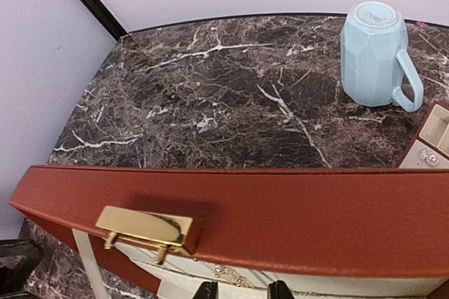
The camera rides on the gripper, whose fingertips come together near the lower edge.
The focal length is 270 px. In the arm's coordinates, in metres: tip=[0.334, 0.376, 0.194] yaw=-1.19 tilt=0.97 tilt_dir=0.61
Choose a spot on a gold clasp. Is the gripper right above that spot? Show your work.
Gold clasp: pixel (163, 232)
Where the gripper would land: (300, 288)
Error right in the picture ~ -0.005 m
Error up in the picture ~ 0.015 m
Picture right, in the arm's axes = (cos(yaw), sin(yaw)) = (cos(-1.19), sin(-1.19)) = (0.372, -0.928)
Picture up, in the arm's axes = (-sin(yaw), cos(yaw)) = (0.928, 0.372)
Move = error right * picture right + error up * picture up = -0.005 * (0.372, -0.928) + 0.015 * (0.928, 0.372) = (0.012, 0.010) m
Target = tip + move = (0.334, 0.376) + (0.012, 0.010) = (0.346, 0.386) m
Length of the move = sqrt(0.012**2 + 0.010**2) = 0.016 m
Lined up (within 0.02 m)? 0.016 < 0.02, so yes
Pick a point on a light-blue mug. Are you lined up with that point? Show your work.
Light-blue mug: pixel (376, 61)
Where the gripper would land: (300, 288)
Error right in the picture ~ 0.112 m
Error up in the picture ~ 0.197 m
Picture right, in the arm's axes = (cos(yaw), sin(yaw)) = (cos(-1.19), sin(-1.19)) = (0.372, -0.928)
Picture up, in the arm's axes = (-sin(yaw), cos(yaw)) = (0.928, 0.372)
Move = error right * picture right + error up * picture up = 0.112 * (0.372, -0.928) + 0.197 * (0.928, 0.372) = (0.224, -0.031) m
Target = tip + move = (0.334, 0.376) + (0.224, -0.031) = (0.558, 0.345) m
Length of the move = sqrt(0.224**2 + (-0.031)**2) = 0.226 m
Lined up (within 0.02 m)? 0.226 >= 0.02, so no
